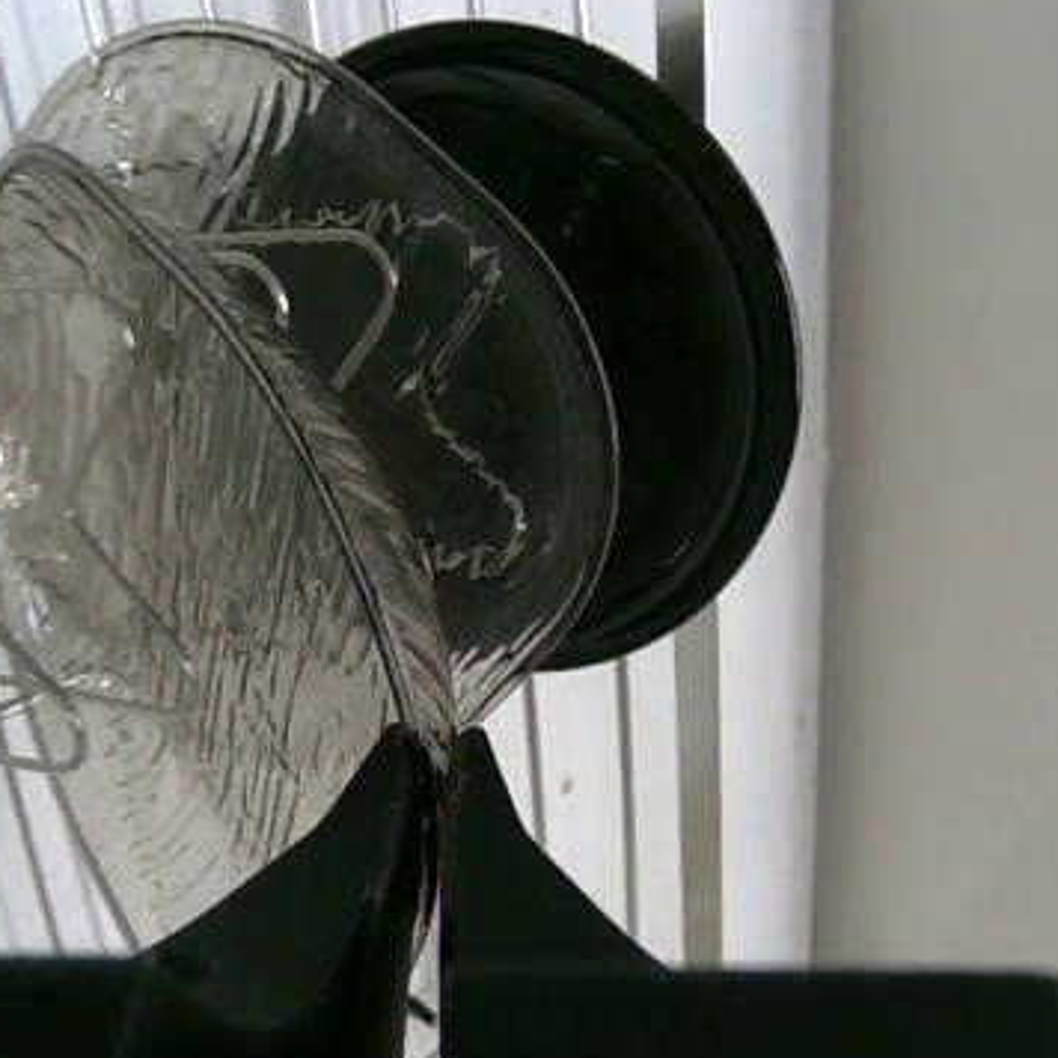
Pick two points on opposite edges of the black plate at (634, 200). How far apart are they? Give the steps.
Physical span ≈ 13.0 cm
Opposite edges: (516, 24), (710, 602)
Span in the image = √((710 − 516)² + (602 − 24)²) = 610 px
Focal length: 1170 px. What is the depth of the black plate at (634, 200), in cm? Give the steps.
Depth = focal length × physical span ÷ span in the image = 1170 × 13.0 ÷ 610 = 24.9 cm
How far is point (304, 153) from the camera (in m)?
0.20
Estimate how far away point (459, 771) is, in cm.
12.3
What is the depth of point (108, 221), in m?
0.17
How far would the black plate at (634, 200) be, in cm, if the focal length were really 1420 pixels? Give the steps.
Depth = focal length × physical span ÷ span in the image = 1420 × 13.0 ÷ 610 = 30.3 cm
